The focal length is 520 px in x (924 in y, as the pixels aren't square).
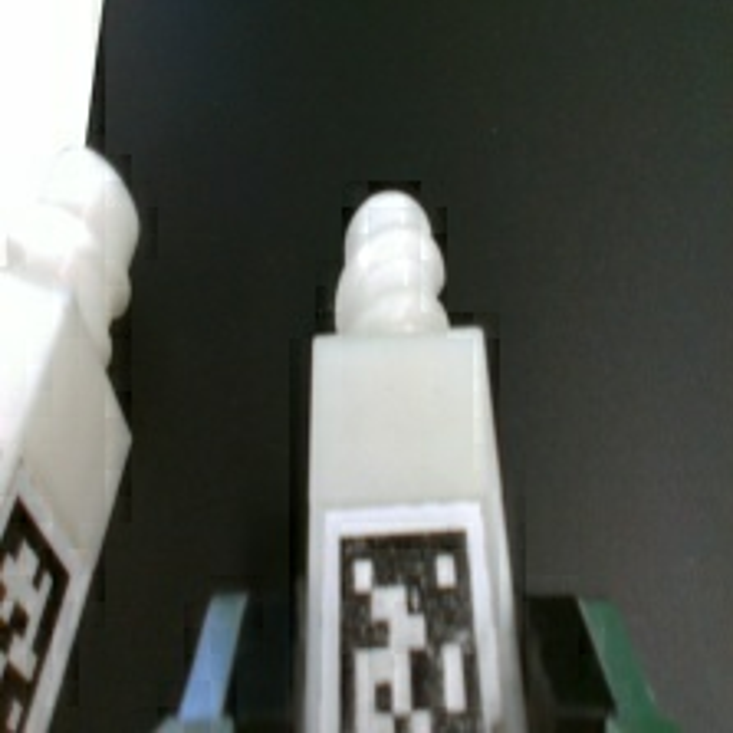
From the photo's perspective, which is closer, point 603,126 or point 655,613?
point 655,613

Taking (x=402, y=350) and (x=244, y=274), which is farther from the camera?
(x=244, y=274)

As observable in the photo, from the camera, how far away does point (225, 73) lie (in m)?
0.165

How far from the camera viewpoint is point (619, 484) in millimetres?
116

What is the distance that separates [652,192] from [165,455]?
0.441 ft

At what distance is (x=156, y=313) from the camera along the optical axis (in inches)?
5.33

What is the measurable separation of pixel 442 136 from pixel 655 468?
0.077 m

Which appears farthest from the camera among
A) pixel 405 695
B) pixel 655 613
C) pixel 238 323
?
pixel 238 323

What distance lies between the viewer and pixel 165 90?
0.536 ft

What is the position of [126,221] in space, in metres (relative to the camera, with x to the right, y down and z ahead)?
(-0.057, -0.019, 0.125)

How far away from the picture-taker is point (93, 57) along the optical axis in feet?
0.556

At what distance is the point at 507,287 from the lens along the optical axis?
0.443 ft

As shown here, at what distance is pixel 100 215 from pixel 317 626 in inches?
3.30

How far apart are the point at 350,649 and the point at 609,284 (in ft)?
0.329

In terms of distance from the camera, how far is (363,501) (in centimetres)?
7.2

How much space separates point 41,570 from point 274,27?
11.7 cm

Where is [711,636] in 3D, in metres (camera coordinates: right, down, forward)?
(0.069, 0.031, 0.104)

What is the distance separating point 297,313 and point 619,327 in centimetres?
8.2

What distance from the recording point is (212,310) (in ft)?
0.443

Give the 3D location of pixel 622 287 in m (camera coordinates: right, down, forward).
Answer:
(0.066, -0.012, 0.134)

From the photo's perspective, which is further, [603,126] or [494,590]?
[603,126]

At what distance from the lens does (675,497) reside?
0.115m

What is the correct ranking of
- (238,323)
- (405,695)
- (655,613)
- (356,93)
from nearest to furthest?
(405,695) < (655,613) < (238,323) < (356,93)
